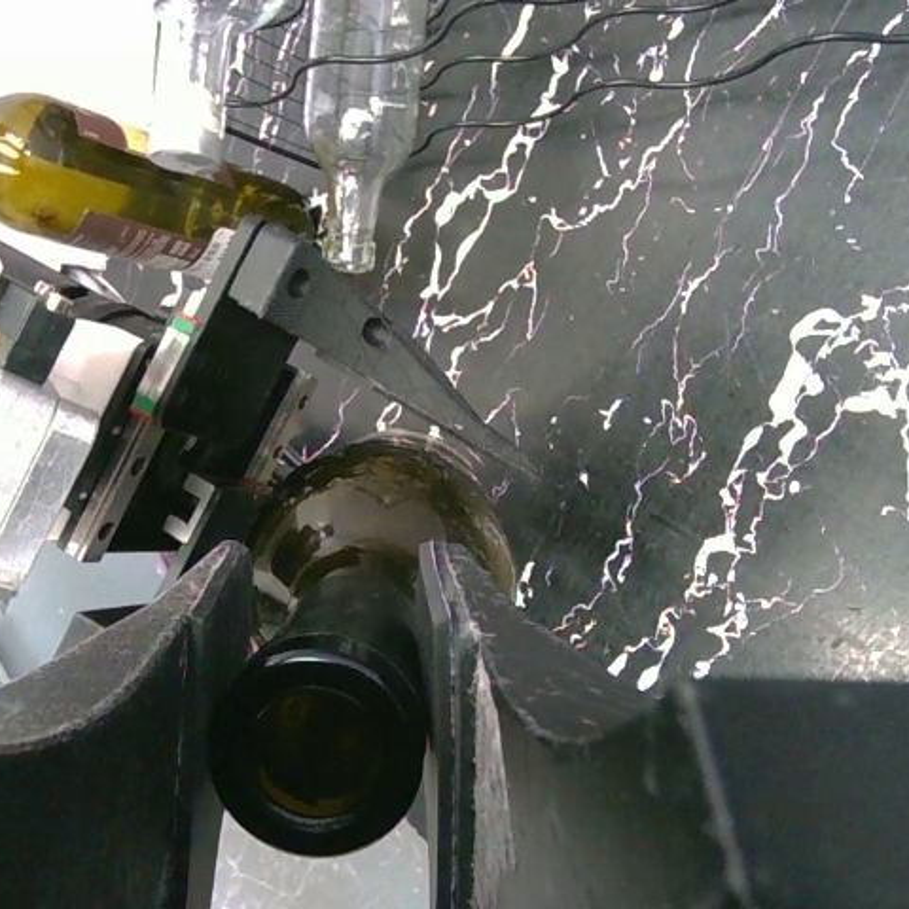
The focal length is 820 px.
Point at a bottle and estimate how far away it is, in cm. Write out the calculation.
Pixel: (63, 180)
Endpoints: (14, 228), (61, 102)
Apparent size = √((61 − 14)² + (228 − 102)²) = 134 px
Actual size ≈ 7.0 cm
Depth = focal length × actual size / apparent size = 820 × 7.0 / 134 = 42.8 cm
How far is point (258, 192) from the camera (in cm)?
51.7
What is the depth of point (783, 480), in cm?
34.9
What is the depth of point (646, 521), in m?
0.389
